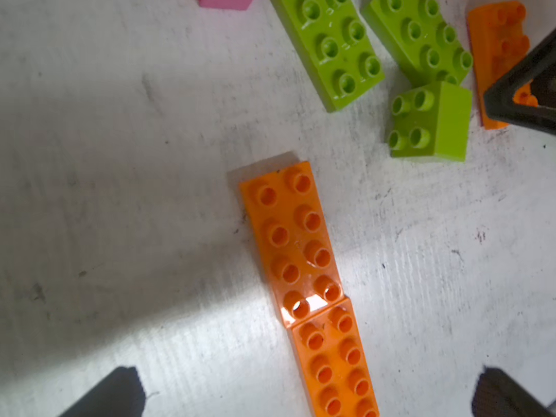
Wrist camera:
the green cube @ 432,110 grip opening (cm) = 3.5
